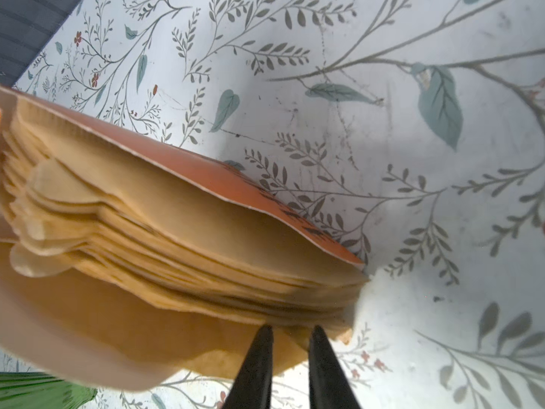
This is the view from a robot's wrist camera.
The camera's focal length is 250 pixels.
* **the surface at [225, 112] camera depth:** 177 millimeters
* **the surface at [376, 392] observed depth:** 118 millimeters
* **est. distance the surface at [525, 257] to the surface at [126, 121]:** 298 millimeters
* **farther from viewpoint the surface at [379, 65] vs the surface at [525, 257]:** The surface at [379, 65]
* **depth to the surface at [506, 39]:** 90 millimeters
